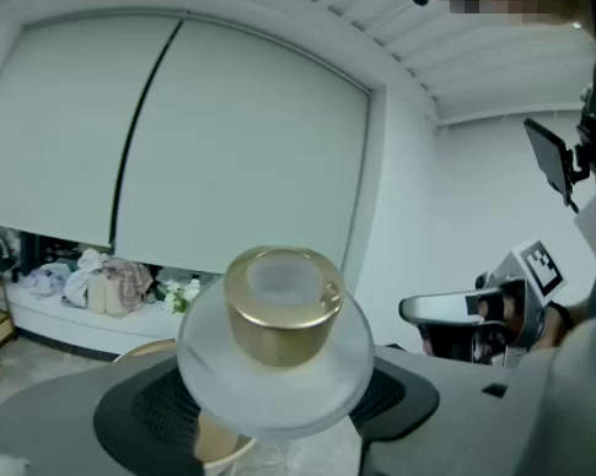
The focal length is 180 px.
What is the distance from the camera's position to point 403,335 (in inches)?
62.73

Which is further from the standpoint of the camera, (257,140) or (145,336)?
(257,140)

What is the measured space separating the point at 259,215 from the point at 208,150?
1.842 feet

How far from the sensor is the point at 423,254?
1.667 m

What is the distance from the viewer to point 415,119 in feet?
5.212

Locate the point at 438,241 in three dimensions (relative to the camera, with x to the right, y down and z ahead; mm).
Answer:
(1477, 4, 1764)

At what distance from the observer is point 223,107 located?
3.617ft

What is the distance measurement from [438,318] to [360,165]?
167.7cm

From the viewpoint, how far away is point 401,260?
5.096ft

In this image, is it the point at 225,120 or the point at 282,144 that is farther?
the point at 282,144

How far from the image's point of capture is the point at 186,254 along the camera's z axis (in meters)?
1.081

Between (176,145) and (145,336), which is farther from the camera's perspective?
(176,145)

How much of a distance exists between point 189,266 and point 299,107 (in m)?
1.444

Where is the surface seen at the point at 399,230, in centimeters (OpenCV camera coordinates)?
(87.6, -8.0, 153.2)

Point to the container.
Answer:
[277,323]

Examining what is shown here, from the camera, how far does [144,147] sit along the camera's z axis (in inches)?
36.02

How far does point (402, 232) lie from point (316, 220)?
2.530ft

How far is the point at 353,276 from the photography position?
1511 millimetres
